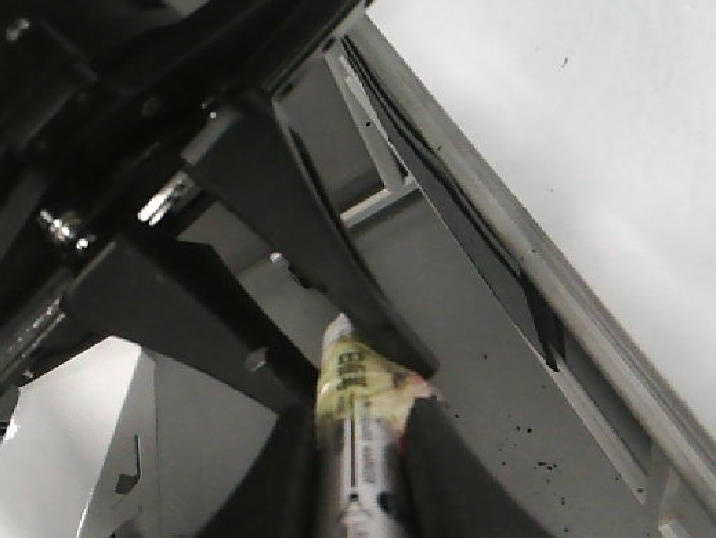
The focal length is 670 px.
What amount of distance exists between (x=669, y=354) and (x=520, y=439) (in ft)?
2.996

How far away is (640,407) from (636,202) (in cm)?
7.9

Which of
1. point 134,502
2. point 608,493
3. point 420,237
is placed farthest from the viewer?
point 420,237

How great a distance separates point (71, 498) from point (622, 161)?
0.441m

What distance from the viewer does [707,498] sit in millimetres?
240

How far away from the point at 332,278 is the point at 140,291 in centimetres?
5.1

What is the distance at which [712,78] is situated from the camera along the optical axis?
0.235m

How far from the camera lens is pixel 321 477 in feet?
0.313

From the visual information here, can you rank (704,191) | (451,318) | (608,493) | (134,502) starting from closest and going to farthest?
(704,191) < (134,502) < (608,493) < (451,318)

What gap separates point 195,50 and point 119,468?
43.6cm

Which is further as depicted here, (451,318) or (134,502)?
(451,318)

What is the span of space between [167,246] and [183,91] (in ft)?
0.124

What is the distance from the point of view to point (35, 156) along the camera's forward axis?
146 millimetres

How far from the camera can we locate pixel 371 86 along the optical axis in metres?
0.460

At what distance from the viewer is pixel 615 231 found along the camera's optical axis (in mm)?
273

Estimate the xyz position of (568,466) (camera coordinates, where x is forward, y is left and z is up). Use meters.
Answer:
(1.072, -0.333, -0.312)

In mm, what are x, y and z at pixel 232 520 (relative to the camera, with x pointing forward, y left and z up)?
(78, 14, -29)

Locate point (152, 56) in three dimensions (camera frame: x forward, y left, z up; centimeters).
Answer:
(15.1, 4.6, 4.7)

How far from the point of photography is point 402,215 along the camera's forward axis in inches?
55.77

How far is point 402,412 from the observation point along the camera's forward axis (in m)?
0.115

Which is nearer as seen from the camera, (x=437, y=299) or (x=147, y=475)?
(x=147, y=475)

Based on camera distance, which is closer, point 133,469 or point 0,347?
point 0,347

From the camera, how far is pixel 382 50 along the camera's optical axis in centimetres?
40.9
